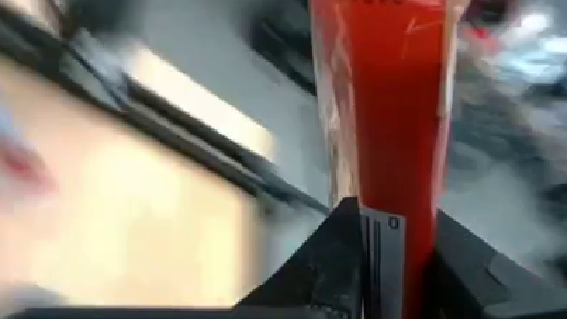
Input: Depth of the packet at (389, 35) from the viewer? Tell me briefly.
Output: I'd say 6.5 cm.
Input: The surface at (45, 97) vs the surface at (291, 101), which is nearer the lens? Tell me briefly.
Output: the surface at (45, 97)
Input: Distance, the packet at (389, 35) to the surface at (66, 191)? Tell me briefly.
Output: 56.7 cm or so.
